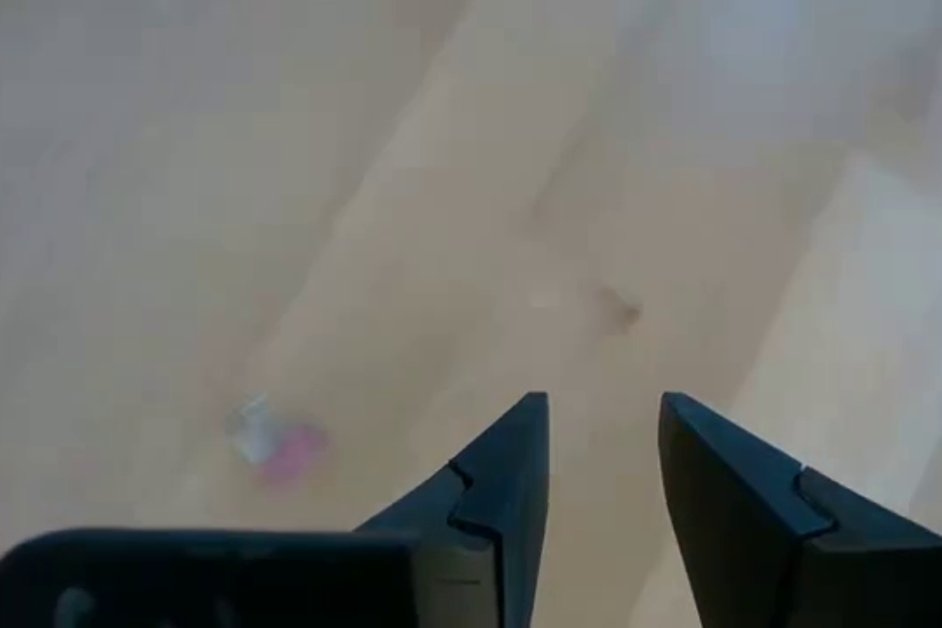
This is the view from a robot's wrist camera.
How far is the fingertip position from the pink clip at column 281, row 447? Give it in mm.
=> approx. 96 mm
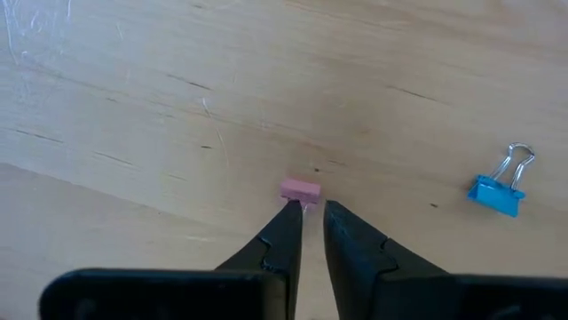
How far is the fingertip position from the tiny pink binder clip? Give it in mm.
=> approx. 12 mm
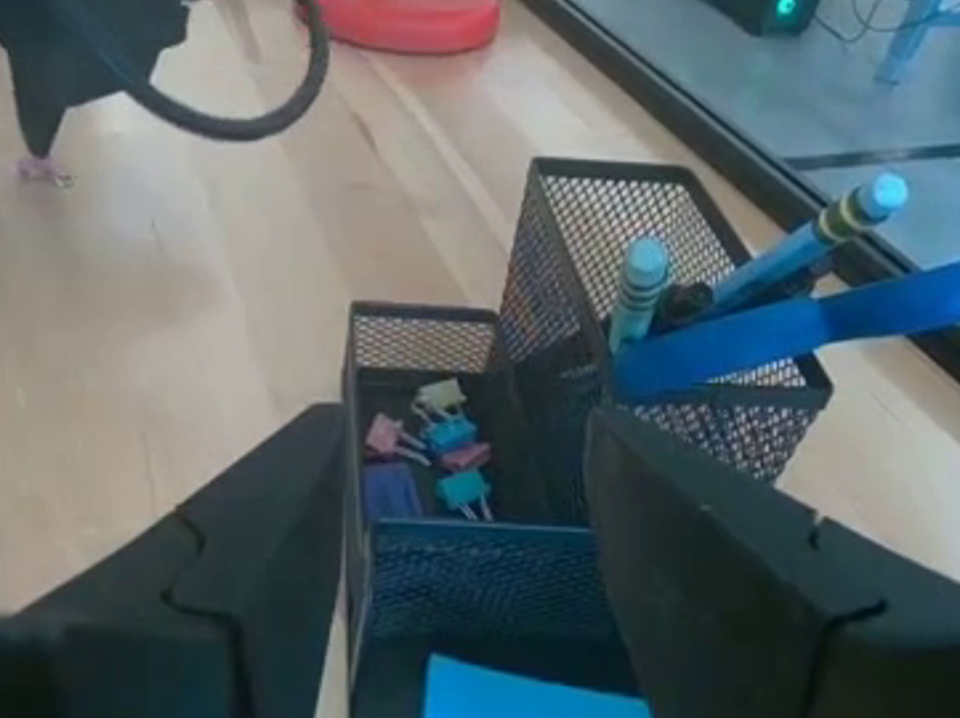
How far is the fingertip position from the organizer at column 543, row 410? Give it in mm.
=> approx. 177 mm
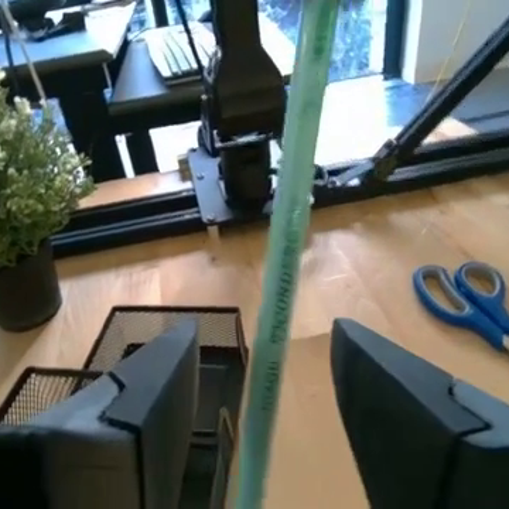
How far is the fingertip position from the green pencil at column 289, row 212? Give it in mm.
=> approx. 33 mm
